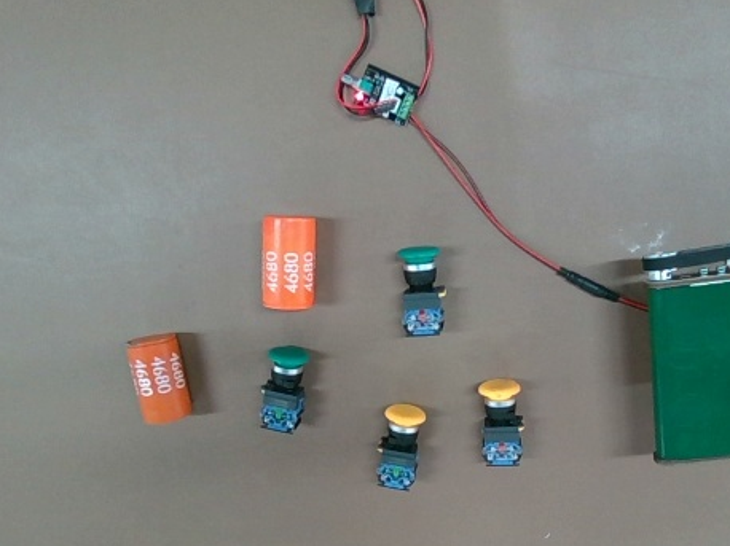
Which spans more at its longest, the small circuit board at 394,96 or the orange cylinder at 287,237?
Answer:
the orange cylinder
